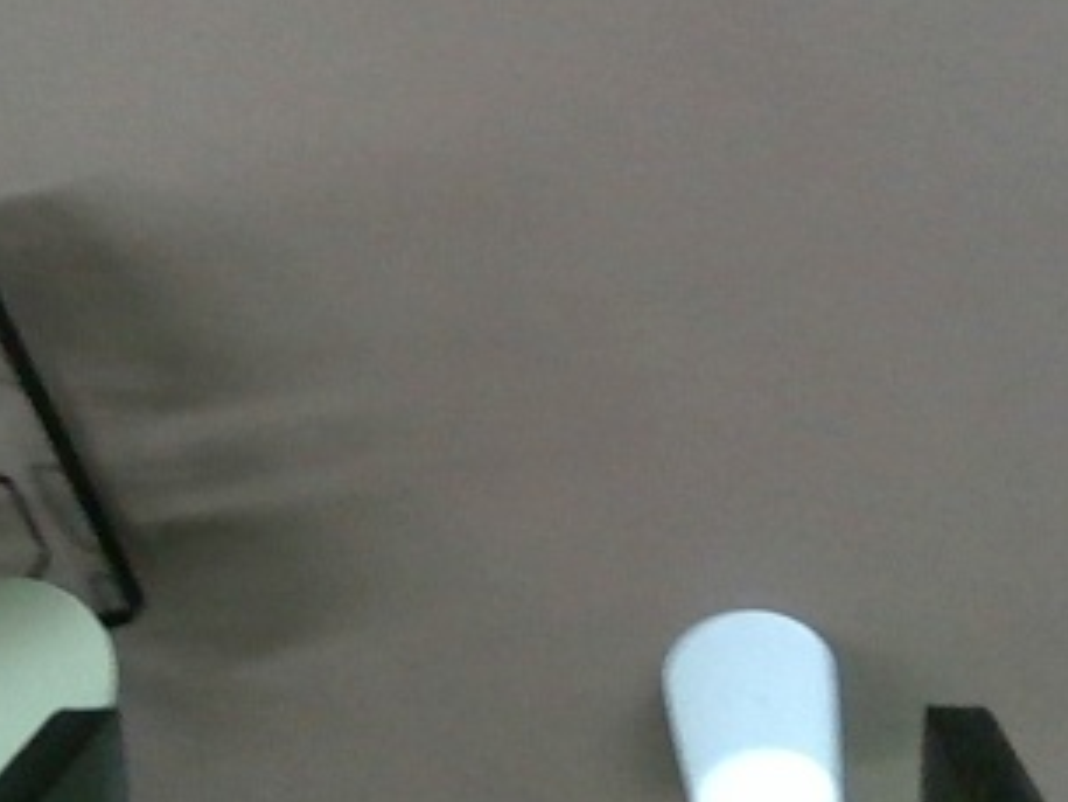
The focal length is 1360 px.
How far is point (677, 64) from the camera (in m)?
0.52
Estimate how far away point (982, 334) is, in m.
0.56
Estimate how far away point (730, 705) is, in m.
0.56
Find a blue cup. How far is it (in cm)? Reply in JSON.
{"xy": [754, 733], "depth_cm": 54.4}
